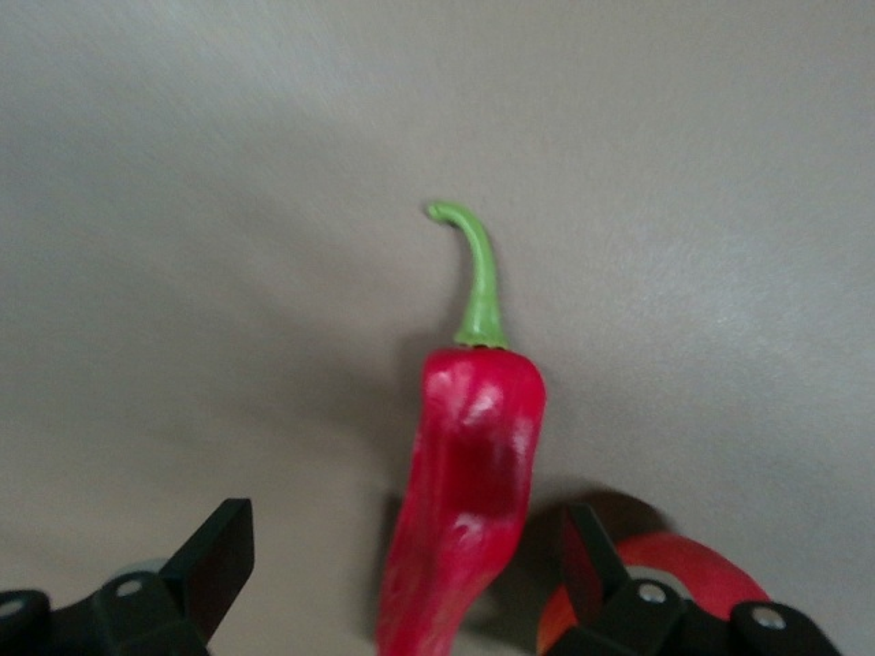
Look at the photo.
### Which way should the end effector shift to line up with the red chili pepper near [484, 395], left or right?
The answer is right.

